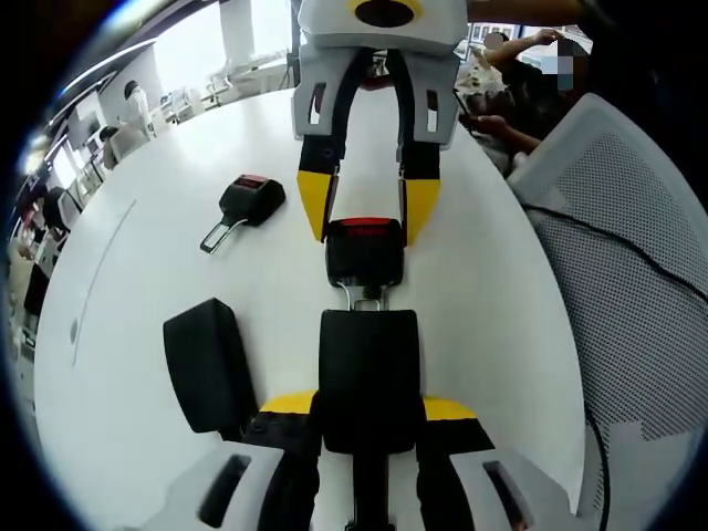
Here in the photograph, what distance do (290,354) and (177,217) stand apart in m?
0.219

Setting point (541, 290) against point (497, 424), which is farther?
point (541, 290)

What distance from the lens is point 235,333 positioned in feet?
0.431

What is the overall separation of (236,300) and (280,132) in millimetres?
276

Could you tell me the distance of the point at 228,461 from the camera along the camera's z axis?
0.046m

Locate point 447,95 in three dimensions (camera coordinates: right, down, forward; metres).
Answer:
(0.048, -0.110, 0.097)

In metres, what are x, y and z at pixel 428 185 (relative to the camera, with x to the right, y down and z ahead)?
(0.038, -0.060, 0.129)

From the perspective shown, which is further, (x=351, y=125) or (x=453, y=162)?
(x=351, y=125)

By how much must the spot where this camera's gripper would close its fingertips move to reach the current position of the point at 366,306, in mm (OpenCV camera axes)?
(-3, -44, 34)

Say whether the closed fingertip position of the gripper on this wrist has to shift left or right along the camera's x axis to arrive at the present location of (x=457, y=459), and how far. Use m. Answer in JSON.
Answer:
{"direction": "right", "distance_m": 0.025}

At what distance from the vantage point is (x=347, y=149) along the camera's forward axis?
0.809 feet

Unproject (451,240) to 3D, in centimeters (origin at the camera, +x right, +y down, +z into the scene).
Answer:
(7.1, -3.6, 18.1)

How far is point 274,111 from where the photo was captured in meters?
0.341

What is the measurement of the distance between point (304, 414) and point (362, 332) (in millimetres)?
47

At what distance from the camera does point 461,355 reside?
0.448ft

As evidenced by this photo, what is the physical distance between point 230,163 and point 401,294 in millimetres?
279

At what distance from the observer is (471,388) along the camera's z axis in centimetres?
12.6

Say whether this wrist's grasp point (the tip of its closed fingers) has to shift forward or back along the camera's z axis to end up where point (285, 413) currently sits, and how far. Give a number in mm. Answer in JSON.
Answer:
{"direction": "back", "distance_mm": 32}

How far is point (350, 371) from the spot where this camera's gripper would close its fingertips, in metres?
0.027

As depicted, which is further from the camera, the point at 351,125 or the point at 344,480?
the point at 351,125

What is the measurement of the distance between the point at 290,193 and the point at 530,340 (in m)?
0.245

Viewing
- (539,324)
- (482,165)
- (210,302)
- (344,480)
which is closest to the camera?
(344,480)

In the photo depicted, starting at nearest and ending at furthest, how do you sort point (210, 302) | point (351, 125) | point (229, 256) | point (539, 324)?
point (210, 302) < point (539, 324) < point (229, 256) < point (351, 125)

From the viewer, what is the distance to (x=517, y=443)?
104 mm

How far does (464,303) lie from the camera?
0.154 m

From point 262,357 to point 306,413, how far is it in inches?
2.55

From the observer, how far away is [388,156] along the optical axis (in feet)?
0.788
